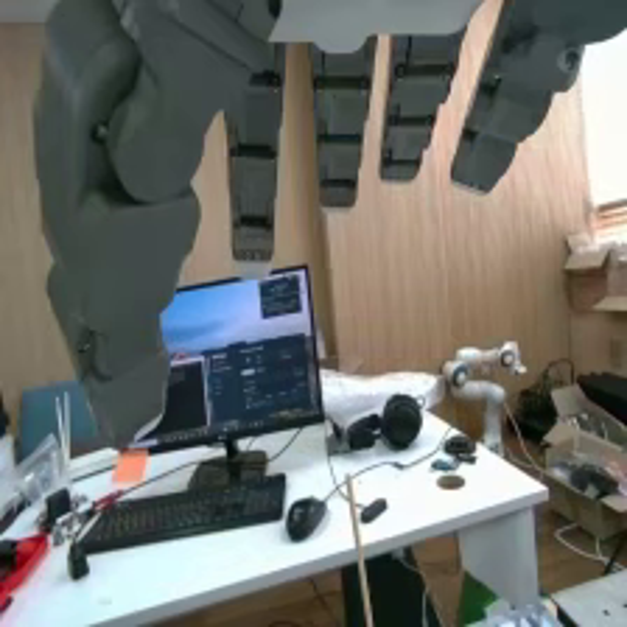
1. The spot at pixel (275, 594) — depth?
1.76 m from the camera.
2. The spot at pixel (564, 275) or the spot at pixel (54, 538), farther from camera?
The spot at pixel (564, 275), by depth.
3. Estimate depth: the spot at pixel (71, 474).
That's 1.20 m.
4. Which one is closer up, the spot at pixel (524, 558) or the spot at pixel (368, 306)?
Closer: the spot at pixel (524, 558)
5. how far apart the spot at pixel (524, 558) and the spot at pixel (368, 306)
My estimate is 2.15 m.
6. From this vantage point, how far off is the spot at pixel (564, 270)?
3.10 m or so.
